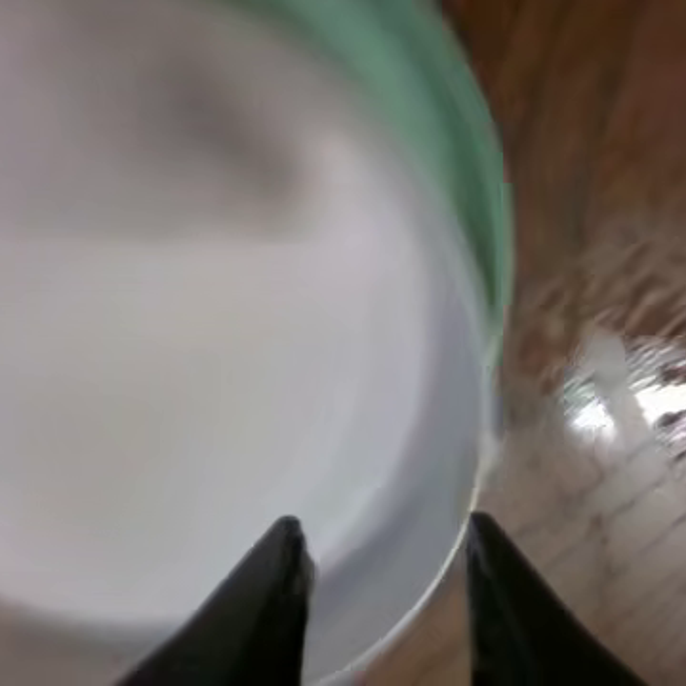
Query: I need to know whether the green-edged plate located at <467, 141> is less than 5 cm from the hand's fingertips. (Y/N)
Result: N
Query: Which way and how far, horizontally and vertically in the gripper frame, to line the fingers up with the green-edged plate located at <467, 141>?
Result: 2.2 cm right, 5.3 cm up
